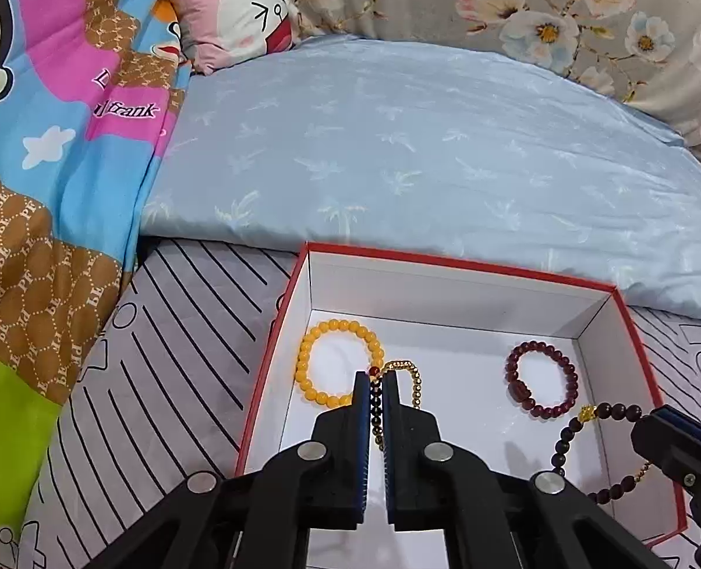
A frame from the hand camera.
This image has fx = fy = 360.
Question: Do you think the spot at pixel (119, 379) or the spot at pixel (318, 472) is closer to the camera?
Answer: the spot at pixel (318, 472)

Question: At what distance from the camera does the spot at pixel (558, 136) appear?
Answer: 49.2 cm

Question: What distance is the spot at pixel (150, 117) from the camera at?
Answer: 34.1 cm

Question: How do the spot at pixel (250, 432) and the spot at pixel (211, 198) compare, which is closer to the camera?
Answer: the spot at pixel (250, 432)

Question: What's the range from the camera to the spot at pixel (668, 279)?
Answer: 26.6 cm

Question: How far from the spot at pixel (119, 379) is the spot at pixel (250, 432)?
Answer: 13.9 cm

